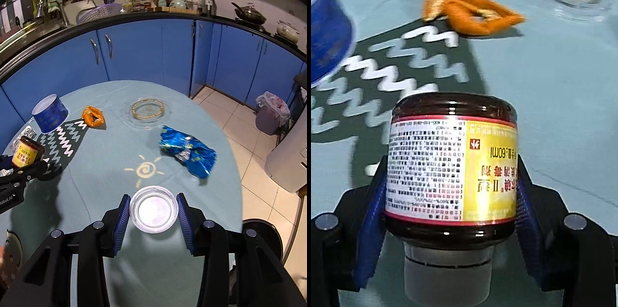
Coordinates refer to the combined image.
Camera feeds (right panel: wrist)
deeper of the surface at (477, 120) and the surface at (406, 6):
the surface at (406, 6)
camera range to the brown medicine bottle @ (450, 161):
84 millimeters
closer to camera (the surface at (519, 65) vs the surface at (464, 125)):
the surface at (464, 125)
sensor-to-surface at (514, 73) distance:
188 millimeters
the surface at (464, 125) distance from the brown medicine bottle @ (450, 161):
11 millimeters
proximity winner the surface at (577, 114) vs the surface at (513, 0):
the surface at (577, 114)
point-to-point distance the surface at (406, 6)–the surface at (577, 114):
148 millimeters
